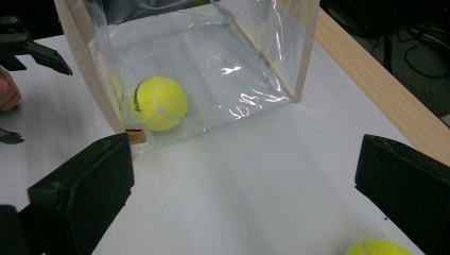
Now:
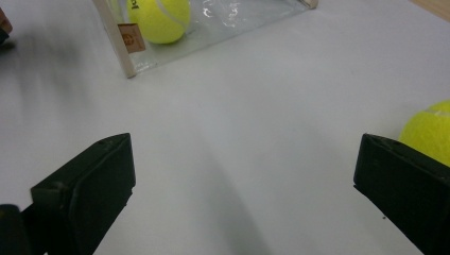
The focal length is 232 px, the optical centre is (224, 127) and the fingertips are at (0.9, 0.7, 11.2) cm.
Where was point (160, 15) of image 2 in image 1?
[160, 118]
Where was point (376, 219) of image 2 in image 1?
out of view
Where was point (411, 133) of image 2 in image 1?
out of view
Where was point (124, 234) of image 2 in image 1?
out of view
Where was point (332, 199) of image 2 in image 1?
out of view
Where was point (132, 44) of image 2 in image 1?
[135, 139]
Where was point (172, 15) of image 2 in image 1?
[170, 117]
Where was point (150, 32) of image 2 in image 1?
[151, 125]
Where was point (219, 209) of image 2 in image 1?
out of view
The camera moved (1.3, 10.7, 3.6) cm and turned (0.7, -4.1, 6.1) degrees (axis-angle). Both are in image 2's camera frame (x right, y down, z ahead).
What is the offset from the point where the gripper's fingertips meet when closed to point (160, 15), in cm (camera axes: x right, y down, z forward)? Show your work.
Same point in image 1: (160, 118)
Lens distortion: small
Without the rotation = (160, 118) rotated by (-0.7, 4.1, -6.1) degrees = (177, 127)
Shift in y = 127 - 15 = 112 px
Pixels from centre = 127 - 127 = 0 px
Depth = (focal length · move down - pixels from centre · move ahead) / shift = (232 · 10.7 - 0 · 3.6) / 112 = (2482.4 - 0) / 112 = 2482.4 / 112 = 22.2 cm
Right of the camera = (x - centre x) · depth / focal length = (160 - 224) · 22.2 / 232 = -6.1 cm
Down from the camera = (y - centre y) · depth / focal length = (15 - 127) · 22.2 / 232 = -10.7 cm
Offset = (right, down, depth) - fingertips = (-6.1, -10.7, 22.2) - (0.9, 0.7, 11.2) = (-7.0, -11.4, 11.0) cm
Between the fingers? no
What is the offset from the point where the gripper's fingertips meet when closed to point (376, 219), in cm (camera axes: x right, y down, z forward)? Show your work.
Same point in image 1: out of view, so can't triangulate
Depth ≈ 16.1 cm
Right of the camera ≈ 10.7 cm
Down from the camera ≈ 6.5 cm
Offset = (right, down, depth) - fingertips = (10.7, 6.5, 16.1) - (0.9, 0.7, 11.2) = (9.8, 5.8, 4.9) cm
Between the fingers? no
